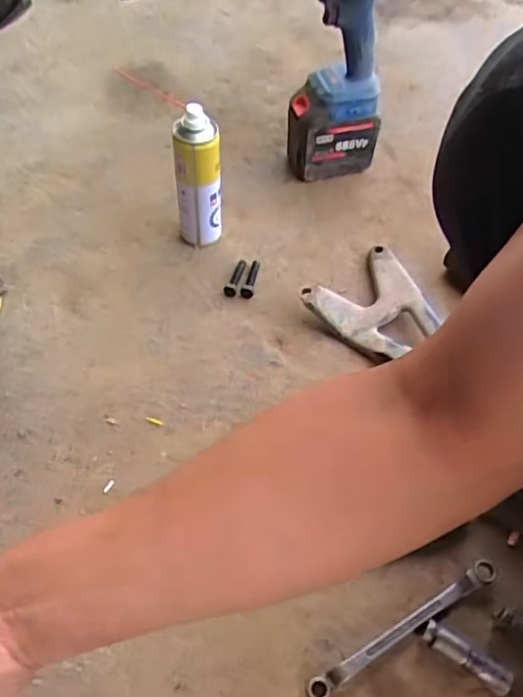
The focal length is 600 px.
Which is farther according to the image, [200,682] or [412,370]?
[200,682]

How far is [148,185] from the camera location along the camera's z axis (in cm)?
83.0

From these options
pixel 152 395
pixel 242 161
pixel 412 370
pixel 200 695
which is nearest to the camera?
pixel 412 370

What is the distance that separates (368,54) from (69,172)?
0.438 m

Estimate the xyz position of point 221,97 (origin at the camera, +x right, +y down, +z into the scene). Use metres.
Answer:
(-0.067, -0.418, 1.038)

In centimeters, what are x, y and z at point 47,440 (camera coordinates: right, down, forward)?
(-21.8, 9.5, 60.8)

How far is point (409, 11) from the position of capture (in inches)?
50.74

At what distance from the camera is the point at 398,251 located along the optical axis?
30.85 inches

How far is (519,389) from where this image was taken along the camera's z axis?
248 mm

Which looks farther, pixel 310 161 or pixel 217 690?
pixel 310 161

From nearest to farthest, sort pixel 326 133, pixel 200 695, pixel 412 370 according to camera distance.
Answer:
1. pixel 412 370
2. pixel 200 695
3. pixel 326 133

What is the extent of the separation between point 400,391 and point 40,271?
59.0 centimetres

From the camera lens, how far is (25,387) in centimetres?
65.0

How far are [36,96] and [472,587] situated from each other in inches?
38.42

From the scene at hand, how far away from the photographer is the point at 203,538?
0.294 m

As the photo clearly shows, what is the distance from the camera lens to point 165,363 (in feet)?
2.208

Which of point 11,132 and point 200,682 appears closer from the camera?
point 200,682

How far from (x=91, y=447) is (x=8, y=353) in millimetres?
163

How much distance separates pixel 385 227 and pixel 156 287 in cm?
31.8

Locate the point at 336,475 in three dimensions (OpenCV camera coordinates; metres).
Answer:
(0.037, 0.063, 0.290)

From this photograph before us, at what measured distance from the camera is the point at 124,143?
3.122 feet

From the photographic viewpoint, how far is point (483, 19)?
1.161 meters

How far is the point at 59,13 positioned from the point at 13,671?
127.1 cm
